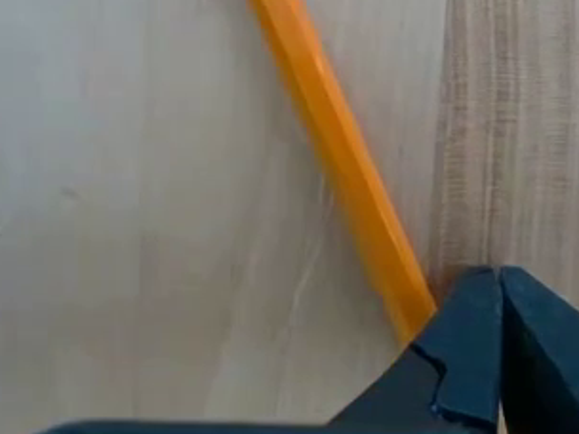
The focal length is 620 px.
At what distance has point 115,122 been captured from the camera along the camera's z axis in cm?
8.7

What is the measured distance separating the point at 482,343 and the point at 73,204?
0.06 metres

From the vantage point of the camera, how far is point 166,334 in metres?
0.09

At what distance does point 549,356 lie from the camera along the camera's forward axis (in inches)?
2.62

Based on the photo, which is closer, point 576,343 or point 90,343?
point 576,343

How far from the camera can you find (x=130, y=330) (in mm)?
92

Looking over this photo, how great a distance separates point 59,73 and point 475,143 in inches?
2.20

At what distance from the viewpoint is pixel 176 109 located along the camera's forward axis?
0.09 metres

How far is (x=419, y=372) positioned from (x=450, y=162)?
0.03 m

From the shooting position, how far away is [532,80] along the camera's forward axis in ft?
0.27

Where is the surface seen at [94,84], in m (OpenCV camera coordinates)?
(-0.025, -0.017, 0.086)

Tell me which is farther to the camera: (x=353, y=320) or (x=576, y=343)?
(x=353, y=320)

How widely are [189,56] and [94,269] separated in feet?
0.10

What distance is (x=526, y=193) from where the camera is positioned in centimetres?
8.6

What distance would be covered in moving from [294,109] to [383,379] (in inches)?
1.52

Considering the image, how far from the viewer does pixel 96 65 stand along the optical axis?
8.5 cm

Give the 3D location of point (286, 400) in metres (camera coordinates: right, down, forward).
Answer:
(0.000, 0.027, 0.094)

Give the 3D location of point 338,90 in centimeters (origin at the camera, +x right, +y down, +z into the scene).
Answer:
(0.7, -1.7, 8.3)

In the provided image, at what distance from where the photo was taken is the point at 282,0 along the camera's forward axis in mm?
81
